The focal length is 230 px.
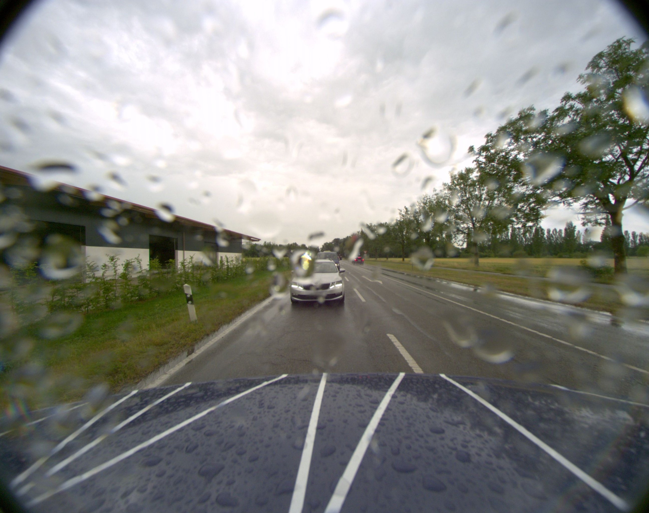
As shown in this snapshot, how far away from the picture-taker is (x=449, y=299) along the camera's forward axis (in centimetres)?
834

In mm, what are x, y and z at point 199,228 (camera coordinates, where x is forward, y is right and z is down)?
(42800, -23626, -5716)

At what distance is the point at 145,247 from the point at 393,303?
112 ft

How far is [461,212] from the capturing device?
2996cm

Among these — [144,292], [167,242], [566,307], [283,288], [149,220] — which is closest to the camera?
[566,307]

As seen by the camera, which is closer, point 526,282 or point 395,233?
point 526,282

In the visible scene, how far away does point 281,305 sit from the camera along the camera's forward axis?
7.90 meters

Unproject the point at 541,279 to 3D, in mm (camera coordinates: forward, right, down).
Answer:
(16380, 15479, 1450)

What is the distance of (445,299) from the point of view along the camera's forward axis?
328 inches

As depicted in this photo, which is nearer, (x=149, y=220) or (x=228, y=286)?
(x=228, y=286)

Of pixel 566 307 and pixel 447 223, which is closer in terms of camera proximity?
pixel 566 307

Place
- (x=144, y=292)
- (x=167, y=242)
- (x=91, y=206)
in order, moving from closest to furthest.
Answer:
(x=144, y=292) → (x=91, y=206) → (x=167, y=242)

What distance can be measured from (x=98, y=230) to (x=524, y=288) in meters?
36.0

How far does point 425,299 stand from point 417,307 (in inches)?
64.7

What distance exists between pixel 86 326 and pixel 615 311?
603 inches

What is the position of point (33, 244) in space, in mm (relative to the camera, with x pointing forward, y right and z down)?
(35537, -45496, -2257)

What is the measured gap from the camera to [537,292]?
34.5 feet

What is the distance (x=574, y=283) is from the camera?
13.9 meters

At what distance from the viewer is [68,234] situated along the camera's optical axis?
40.3m

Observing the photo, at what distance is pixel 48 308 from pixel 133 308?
2.26m

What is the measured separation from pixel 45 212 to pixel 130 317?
70.2ft

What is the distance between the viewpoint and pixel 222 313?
6496 millimetres

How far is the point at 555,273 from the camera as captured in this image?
718 inches
